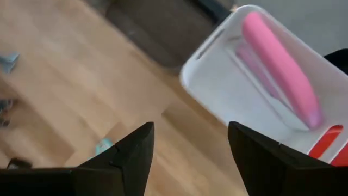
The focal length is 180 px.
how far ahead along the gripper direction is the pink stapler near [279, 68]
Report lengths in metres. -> 0.119 metres.
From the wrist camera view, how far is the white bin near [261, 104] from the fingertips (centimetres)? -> 20.4 centimetres.
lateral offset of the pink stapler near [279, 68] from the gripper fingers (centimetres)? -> 11.6 centimetres to the right.
